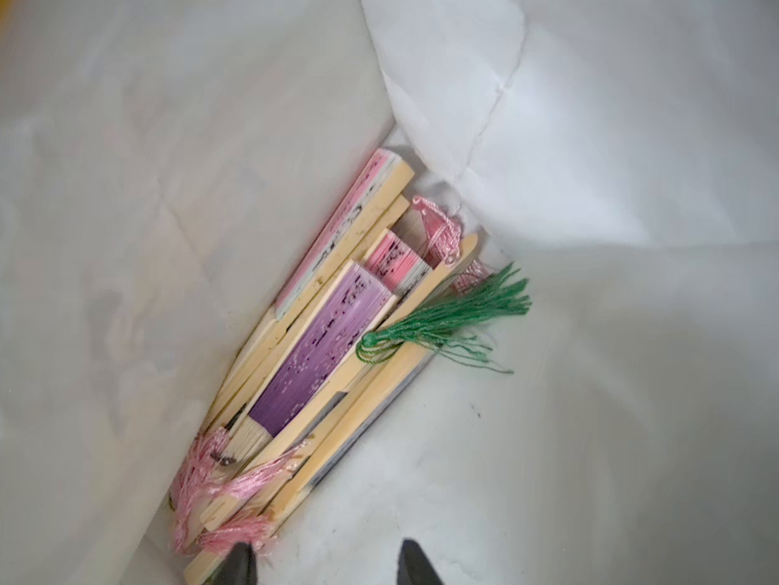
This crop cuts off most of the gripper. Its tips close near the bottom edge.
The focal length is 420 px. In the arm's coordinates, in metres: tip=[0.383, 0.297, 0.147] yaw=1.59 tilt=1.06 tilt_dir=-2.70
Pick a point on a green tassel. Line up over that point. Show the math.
Green tassel: at (448, 315)
Where the gripper would land: (508, 563)
Offset right in the picture ≈ -0.007 m
Offset up in the picture ≈ 0.109 m
Picture right, in the arm's axes = (cos(yaw), sin(yaw)) = (cos(1.59), sin(1.59)) = (-0.019, 1.000)
Picture up, in the arm's axes = (-sin(yaw), cos(yaw)) = (-1.000, -0.019)
Move = offset right × picture right + offset up × picture up = -0.007 × (-0.019, 1.000) + 0.109 × (-1.000, -0.019) = (-0.109, -0.009) m
New position = tip + move = (0.383, 0.297) + (-0.109, -0.009) = (0.274, 0.288) m
Length of the move = √((-0.109)² + (-0.009)²) = 0.109 m
Already lined up (within 0.02 m)? 0.109 ≥ 0.02, so no
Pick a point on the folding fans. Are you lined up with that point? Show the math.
Folding fans: at (330, 348)
Where the gripper would land: (508, 563)
Offset right in the picture ≈ -0.066 m
Offset up in the picture ≈ 0.097 m
Picture right, in the arm's axes = (cos(yaw), sin(yaw)) = (cos(1.59), sin(1.59)) = (-0.019, 1.000)
Picture up, in the arm's axes = (-sin(yaw), cos(yaw)) = (-1.000, -0.019)
Move = offset right × picture right + offset up × picture up = -0.066 × (-0.019, 1.000) + 0.097 × (-1.000, -0.019) = (-0.096, -0.068) m
New position = tip + move = (0.383, 0.297) + (-0.096, -0.068) = (0.287, 0.229) m
Length of the move = √((-0.096)² + (-0.068)²) = 0.118 m
Lined up (within 0.02 m)? 0.118 ≥ 0.02, so no
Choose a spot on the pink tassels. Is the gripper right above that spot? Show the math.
Pink tassels: at (195, 481)
Where the gripper would land: (508, 563)
Offset right in the picture ≈ -0.177 m
Offset up in the picture ≈ 0.040 m
Picture right, in the arm's axes = (cos(yaw), sin(yaw)) = (cos(1.59), sin(1.59)) = (-0.019, 1.000)
Picture up, in the arm's axes = (-sin(yaw), cos(yaw)) = (-1.000, -0.019)
Move = offset right × picture right + offset up × picture up = -0.177 × (-0.019, 1.000) + 0.040 × (-1.000, -0.019) = (-0.037, -0.178) m
New position = tip + move = (0.383, 0.297) + (-0.037, -0.178) = (0.346, 0.119) m
Length of the move = √((-0.037)² + (-0.178)²) = 0.182 m
Lined up (within 0.02 m)? 0.182 ≥ 0.02, so no
